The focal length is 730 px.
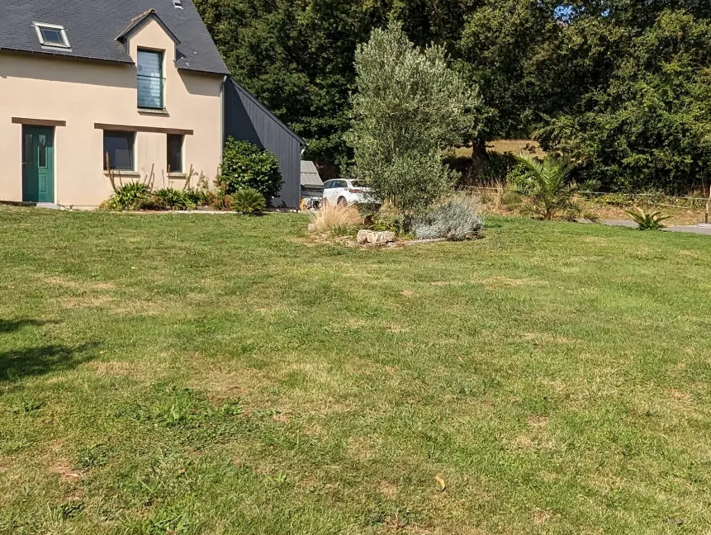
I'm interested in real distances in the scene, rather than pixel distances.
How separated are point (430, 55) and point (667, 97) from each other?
16.2m

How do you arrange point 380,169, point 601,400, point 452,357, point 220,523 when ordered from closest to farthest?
point 220,523 → point 601,400 → point 452,357 → point 380,169

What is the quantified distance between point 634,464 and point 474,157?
1118 inches

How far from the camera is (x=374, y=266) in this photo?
11.8 meters

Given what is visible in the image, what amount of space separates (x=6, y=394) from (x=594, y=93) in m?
28.5

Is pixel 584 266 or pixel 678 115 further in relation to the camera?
pixel 678 115

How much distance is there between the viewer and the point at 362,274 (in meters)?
11.0

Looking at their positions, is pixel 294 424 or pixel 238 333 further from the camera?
pixel 238 333

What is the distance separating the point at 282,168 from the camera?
26.0m

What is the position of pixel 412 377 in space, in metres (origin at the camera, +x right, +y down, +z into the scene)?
(0.51, 0.91, 6.28)

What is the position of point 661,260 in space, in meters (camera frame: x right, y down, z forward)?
(5.43, -0.16, 12.65)

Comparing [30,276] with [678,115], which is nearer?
[30,276]

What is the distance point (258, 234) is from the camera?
15.8 m

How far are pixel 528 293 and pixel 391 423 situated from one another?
195 inches

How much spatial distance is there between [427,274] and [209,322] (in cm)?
415

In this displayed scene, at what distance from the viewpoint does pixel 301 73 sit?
114 feet

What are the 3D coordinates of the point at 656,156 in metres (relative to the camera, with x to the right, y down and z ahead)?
(11.84, -4.42, 27.94)

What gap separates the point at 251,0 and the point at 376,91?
2505 centimetres

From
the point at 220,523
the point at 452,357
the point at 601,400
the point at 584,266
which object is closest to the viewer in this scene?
the point at 220,523

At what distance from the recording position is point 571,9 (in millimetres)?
29906

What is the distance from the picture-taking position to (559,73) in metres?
30.4

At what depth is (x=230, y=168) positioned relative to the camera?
78.2 ft

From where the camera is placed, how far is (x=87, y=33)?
906 inches
